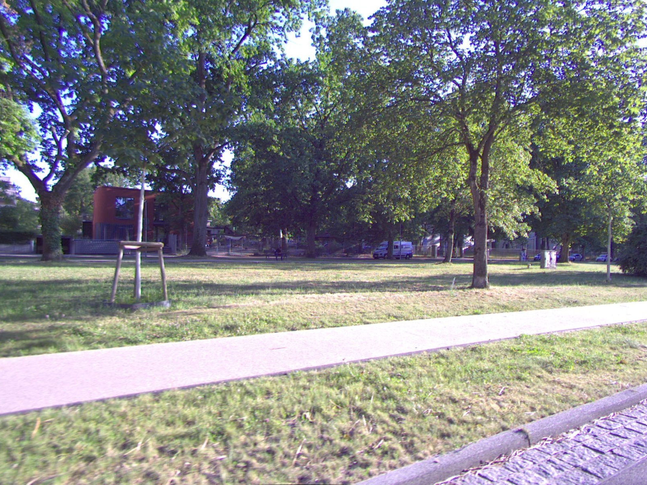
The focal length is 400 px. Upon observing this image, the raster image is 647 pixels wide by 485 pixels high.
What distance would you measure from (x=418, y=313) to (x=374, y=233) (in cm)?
5548

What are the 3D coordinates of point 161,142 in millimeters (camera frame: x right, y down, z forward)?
(-3156, -1867, 7653)

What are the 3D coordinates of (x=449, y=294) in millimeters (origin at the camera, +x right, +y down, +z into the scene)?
(3159, 1271, 10158)

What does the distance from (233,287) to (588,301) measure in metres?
9.60

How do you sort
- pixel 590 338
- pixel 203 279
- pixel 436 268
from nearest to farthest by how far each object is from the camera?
pixel 590 338 < pixel 203 279 < pixel 436 268

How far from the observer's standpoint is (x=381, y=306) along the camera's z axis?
8.19m

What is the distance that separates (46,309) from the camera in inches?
234

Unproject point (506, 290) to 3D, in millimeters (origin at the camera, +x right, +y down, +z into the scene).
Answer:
(5176, 1325, 11543)

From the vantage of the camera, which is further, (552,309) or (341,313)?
(552,309)

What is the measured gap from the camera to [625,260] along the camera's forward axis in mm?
23201

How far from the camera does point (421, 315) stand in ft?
25.2

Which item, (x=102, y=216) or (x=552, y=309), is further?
(x=102, y=216)

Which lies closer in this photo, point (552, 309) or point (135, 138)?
point (135, 138)

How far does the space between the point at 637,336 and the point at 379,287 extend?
5546 millimetres

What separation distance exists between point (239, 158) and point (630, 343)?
3853 cm

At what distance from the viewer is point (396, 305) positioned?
8.44 m

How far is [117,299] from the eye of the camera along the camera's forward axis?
22.4 feet

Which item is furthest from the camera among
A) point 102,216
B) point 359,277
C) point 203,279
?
point 102,216

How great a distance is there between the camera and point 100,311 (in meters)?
6.18

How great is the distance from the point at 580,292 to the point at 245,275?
1076cm

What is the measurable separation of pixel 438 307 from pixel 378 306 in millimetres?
1428

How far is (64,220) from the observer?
181ft

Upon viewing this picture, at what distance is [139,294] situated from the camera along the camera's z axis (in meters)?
7.30
